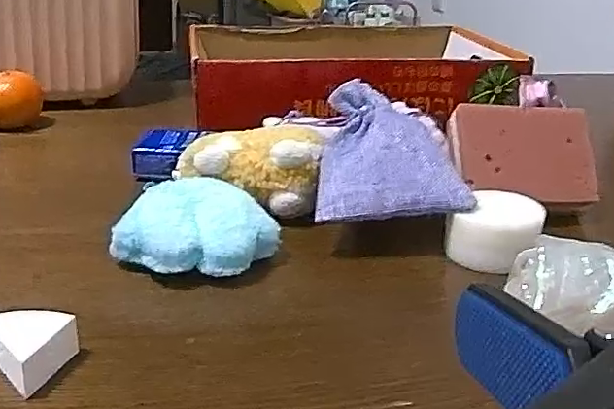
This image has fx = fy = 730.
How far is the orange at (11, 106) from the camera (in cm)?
69.3
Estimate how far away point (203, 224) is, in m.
0.400
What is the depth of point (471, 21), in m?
1.952
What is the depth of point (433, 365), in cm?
30.8
